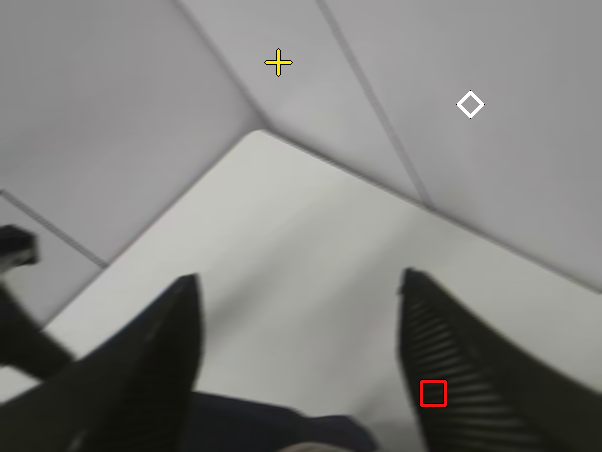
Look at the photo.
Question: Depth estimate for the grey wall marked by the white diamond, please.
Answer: 11.1in

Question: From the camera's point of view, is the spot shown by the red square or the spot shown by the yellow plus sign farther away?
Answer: The spot shown by the yellow plus sign

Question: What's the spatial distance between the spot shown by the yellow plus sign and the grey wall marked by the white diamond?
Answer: 11.0in

